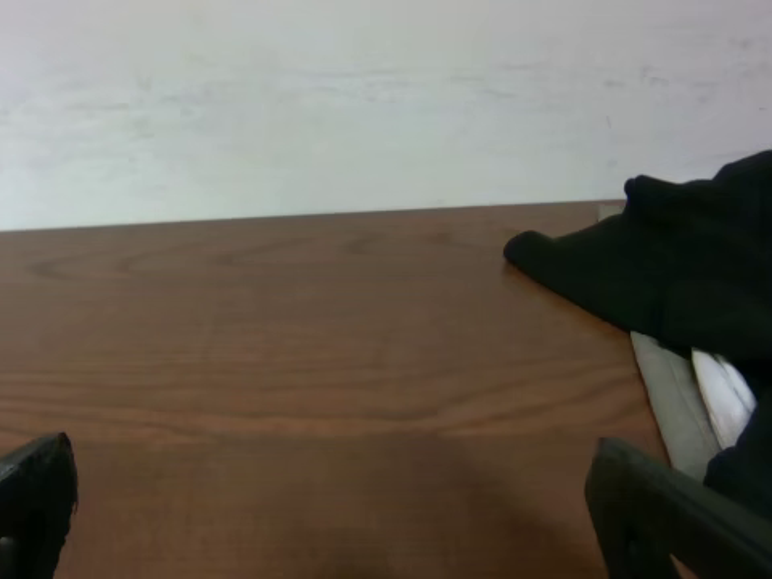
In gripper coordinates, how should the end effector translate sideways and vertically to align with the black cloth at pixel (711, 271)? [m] 0.285 m right; 0.079 m down
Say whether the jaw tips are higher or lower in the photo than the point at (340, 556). higher
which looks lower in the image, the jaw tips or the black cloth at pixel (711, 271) the jaw tips
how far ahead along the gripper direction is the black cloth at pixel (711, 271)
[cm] 28.9 cm
